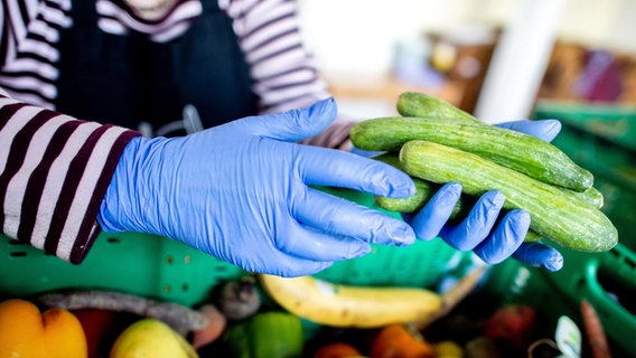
### Jaw opening for the banana at (352,301)?
3.3cm

### How wide does the blue latex glove at (256,195) measure?
9.8cm

### Along its longest axis, how long is the pile of vegetable at (489,168)?
18.7cm

### Quick question, how long is the cucumber at (477,143)?
16.9cm

